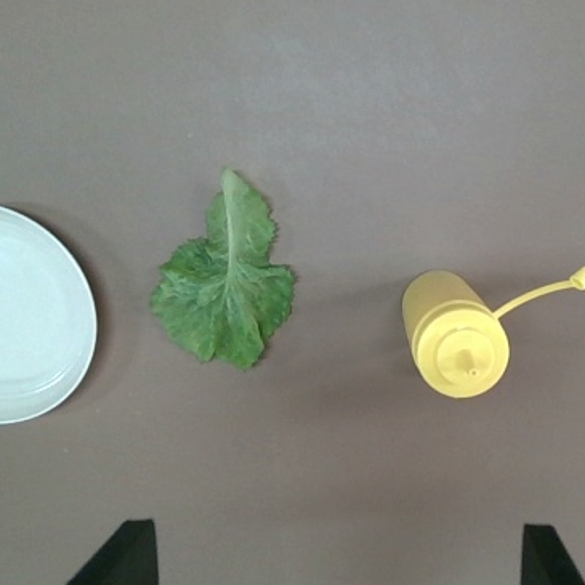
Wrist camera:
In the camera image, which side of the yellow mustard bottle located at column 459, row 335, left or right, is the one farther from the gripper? right
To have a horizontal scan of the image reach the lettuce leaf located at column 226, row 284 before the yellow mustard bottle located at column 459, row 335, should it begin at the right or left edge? left
